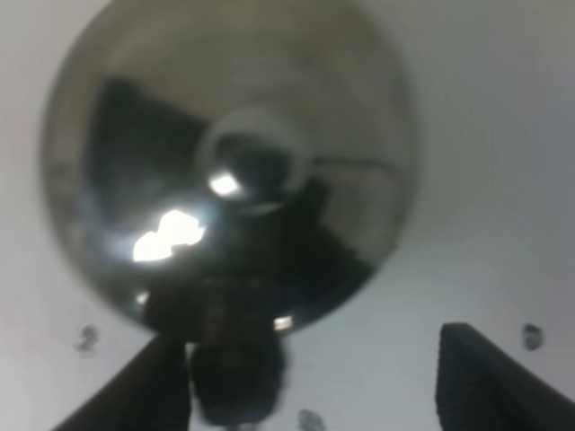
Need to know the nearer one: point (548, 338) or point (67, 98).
Point (67, 98).

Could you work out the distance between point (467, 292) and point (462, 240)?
0.020 metres.

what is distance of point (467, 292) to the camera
0.210 metres.

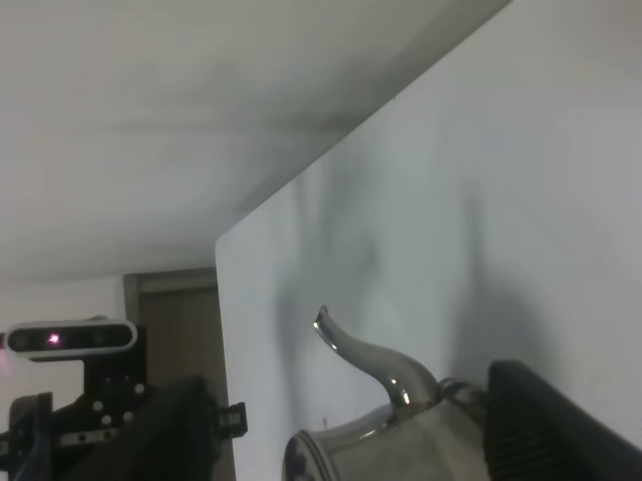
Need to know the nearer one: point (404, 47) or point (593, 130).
Point (593, 130).

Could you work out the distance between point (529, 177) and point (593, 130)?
0.037 metres.

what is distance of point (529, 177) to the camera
0.252 metres.

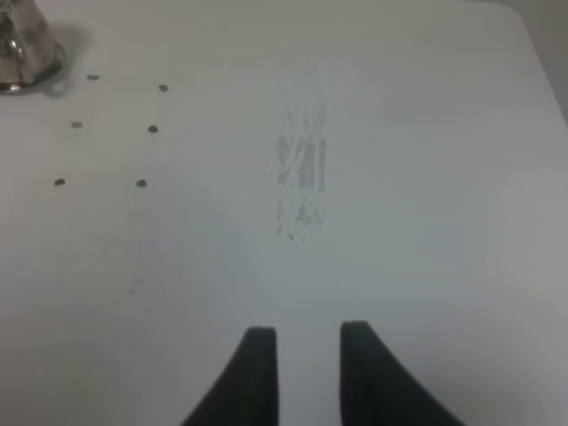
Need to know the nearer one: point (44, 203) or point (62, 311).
Point (62, 311).

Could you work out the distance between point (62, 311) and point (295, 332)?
0.163 metres.

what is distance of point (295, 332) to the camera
0.368 metres.

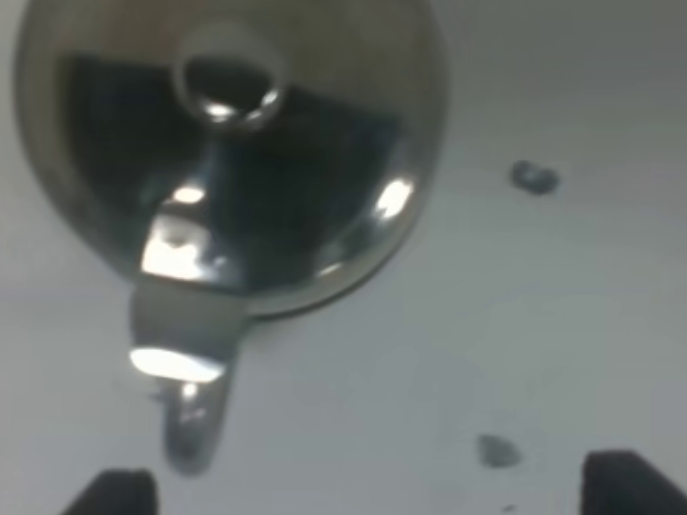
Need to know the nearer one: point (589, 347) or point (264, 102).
Point (264, 102).

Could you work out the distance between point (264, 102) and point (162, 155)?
0.019 metres.

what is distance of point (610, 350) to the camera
0.269 metres.

